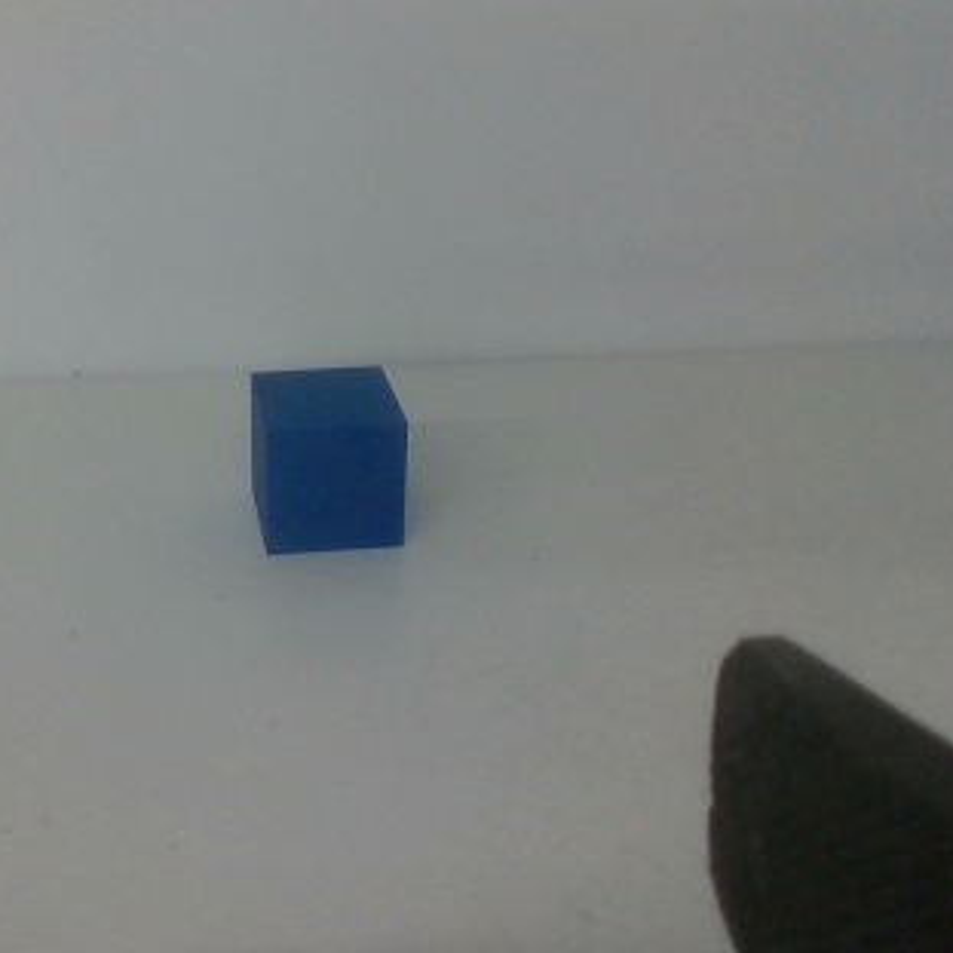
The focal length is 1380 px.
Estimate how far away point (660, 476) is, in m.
0.553
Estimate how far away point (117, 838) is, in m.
0.376
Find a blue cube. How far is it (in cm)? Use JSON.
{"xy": [332, 464], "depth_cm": 48.8}
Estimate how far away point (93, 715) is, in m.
0.425
